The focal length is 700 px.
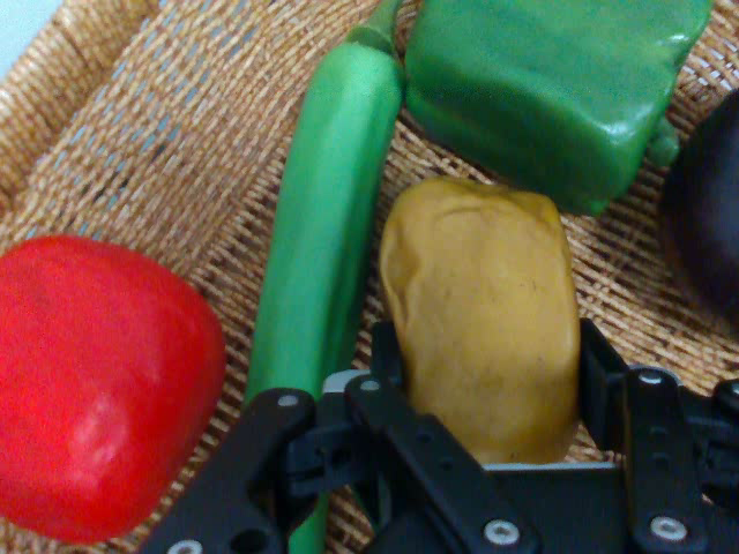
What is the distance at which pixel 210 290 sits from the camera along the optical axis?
0.774 ft

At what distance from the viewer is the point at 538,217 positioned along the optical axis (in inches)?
7.30

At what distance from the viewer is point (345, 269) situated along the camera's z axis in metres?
0.21

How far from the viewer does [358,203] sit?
216 millimetres

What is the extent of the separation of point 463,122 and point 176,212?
0.10 metres

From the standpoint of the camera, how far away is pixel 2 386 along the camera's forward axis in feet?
0.53

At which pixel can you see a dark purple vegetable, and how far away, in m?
(707,219), 0.184 m

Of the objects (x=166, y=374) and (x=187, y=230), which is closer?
(x=166, y=374)

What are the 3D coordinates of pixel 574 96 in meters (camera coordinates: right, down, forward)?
(0.054, -0.048, 0.186)

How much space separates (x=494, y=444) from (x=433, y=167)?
111 mm

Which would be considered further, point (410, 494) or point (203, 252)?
point (203, 252)

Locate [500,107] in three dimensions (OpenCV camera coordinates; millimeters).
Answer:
(37, -48, 200)

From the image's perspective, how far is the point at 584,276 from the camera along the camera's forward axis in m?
0.23

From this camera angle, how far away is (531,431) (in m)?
0.17

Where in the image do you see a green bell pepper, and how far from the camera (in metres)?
(553, 80), 0.188 metres

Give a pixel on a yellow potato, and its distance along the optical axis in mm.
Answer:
(478, 290), 173 mm

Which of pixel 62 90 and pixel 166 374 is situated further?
pixel 62 90

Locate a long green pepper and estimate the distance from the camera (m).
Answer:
[329, 219], 0.208 m

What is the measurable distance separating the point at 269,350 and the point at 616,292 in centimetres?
11.4

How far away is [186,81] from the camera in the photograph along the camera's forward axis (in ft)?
0.74

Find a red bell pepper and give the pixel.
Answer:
[98,380]

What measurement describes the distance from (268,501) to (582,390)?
85mm

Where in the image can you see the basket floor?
[139, 150]
